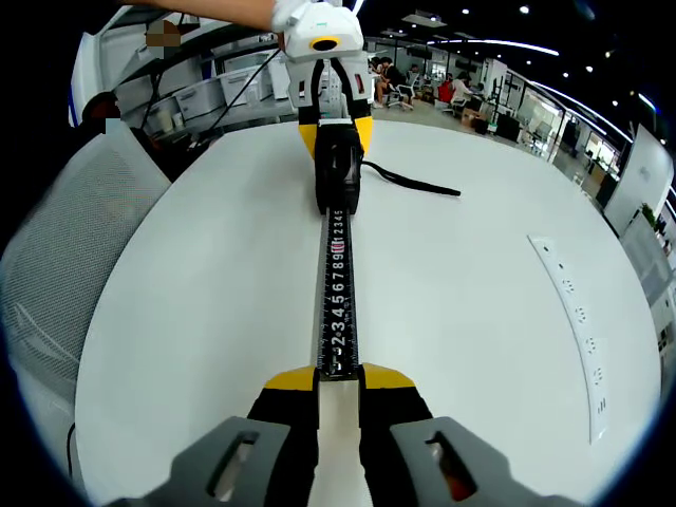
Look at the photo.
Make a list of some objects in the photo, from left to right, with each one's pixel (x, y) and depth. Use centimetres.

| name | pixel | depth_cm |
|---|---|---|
| black office chair | [396, 97] | 330.1 |
| black office chair | [456, 107] | 339.6 |
| cardboard box | [469, 115] | 305.1 |

